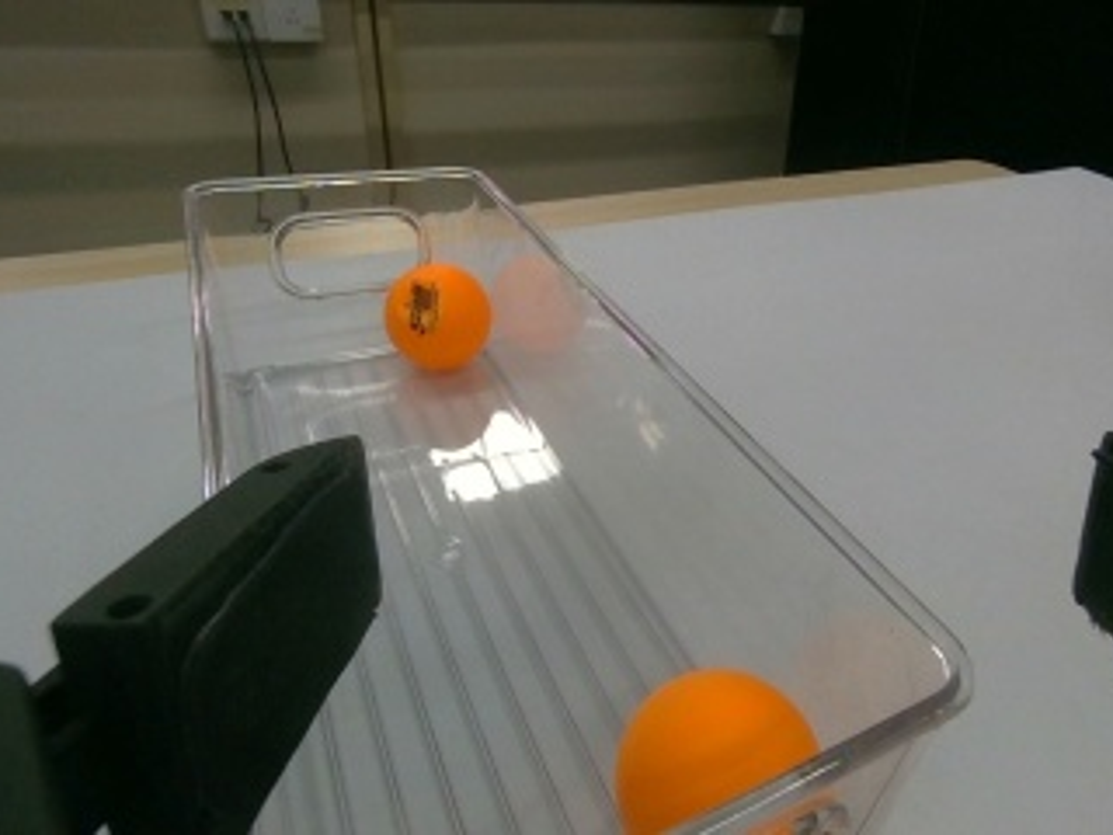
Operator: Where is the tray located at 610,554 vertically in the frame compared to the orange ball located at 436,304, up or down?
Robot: Down.
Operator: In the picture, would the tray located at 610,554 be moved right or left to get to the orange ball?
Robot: Left.
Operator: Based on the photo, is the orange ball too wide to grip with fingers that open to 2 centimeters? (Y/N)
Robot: Y.
